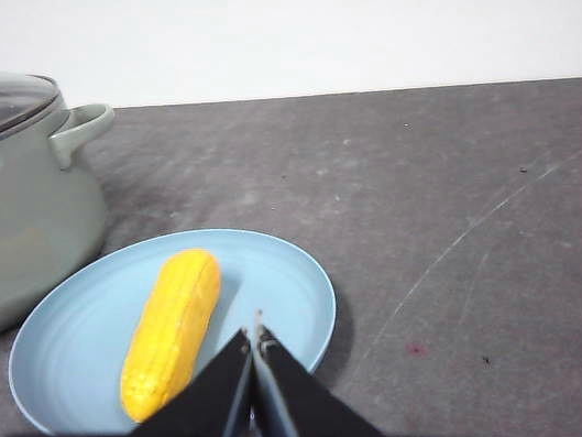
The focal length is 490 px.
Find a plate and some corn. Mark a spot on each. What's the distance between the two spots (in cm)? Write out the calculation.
Plate: pixel (70, 357), depth ≈ 32.2 cm
Corn: pixel (171, 331), depth ≈ 28.2 cm
Difference across the image ≈ 7.5 cm
Depth difference = 32.2 − 28.2 = 4.0 cm
Total distance = √(difference across the image² + depth difference²) = √(7.5² + 4.0²) = 8.5 cm
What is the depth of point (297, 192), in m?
0.497
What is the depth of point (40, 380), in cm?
30.0
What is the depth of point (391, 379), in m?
0.279
